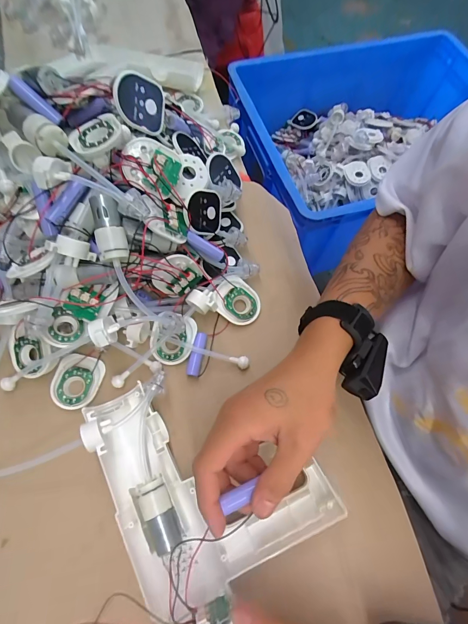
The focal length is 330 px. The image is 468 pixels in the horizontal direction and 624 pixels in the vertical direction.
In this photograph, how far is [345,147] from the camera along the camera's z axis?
66.5cm

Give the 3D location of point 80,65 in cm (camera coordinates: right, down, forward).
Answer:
(-23.5, -37.9, 50.5)

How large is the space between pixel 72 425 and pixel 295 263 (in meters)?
0.318

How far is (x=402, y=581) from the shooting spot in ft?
0.977

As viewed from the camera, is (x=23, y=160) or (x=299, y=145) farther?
(x=299, y=145)

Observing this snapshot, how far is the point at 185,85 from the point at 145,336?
16.28 inches

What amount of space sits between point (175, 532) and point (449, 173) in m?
0.364

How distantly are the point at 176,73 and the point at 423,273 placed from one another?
1.557 feet

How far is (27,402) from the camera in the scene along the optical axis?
344mm

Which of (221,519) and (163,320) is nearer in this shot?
(221,519)

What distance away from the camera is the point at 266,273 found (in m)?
0.406

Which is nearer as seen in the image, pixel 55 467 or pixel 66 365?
pixel 55 467

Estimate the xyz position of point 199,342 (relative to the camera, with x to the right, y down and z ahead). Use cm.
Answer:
(-3.8, 3.4, 37.0)

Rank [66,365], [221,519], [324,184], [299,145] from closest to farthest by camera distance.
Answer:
[221,519] → [66,365] → [324,184] → [299,145]

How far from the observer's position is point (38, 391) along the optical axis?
352 millimetres

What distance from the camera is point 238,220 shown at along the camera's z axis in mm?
428

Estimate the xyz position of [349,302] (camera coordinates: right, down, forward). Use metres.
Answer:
(0.110, -0.009, 0.312)

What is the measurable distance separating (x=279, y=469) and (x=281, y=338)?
6.42 inches

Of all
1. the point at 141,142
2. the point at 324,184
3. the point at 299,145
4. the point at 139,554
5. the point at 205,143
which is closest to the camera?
the point at 139,554

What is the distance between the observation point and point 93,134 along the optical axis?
302 millimetres

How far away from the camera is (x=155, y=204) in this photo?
32.9cm

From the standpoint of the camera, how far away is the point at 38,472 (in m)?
0.317

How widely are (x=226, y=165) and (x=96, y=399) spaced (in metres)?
0.310
